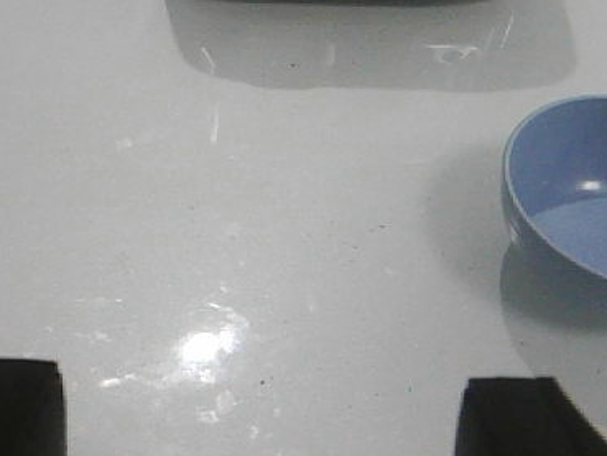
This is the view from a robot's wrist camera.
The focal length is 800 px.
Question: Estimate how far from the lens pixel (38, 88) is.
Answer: Roughly 20.5 in.

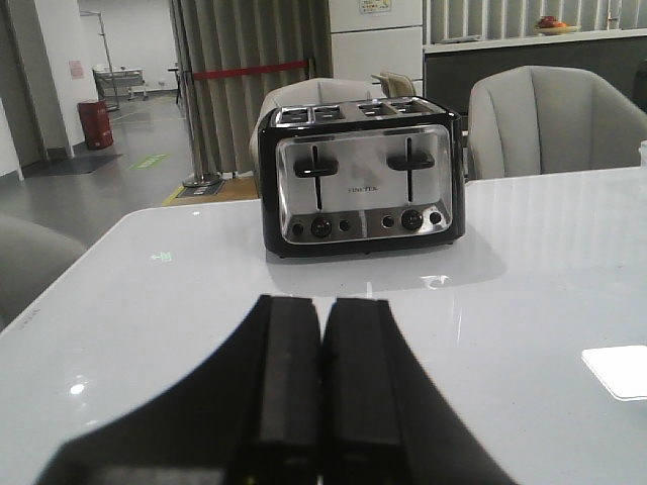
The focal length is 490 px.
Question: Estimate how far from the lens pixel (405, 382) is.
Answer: Roughly 3.4 in.

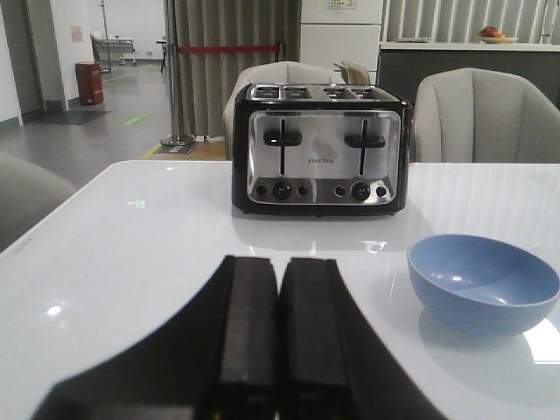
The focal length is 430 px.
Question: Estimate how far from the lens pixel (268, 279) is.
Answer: Roughly 4.1 in.

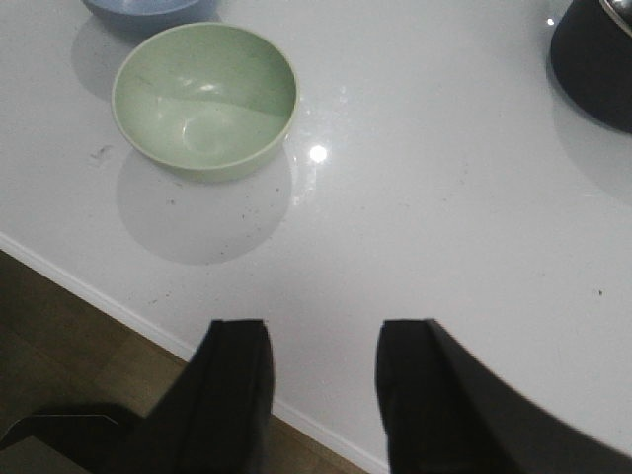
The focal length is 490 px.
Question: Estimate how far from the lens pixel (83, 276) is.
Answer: Roughly 13.8 in.

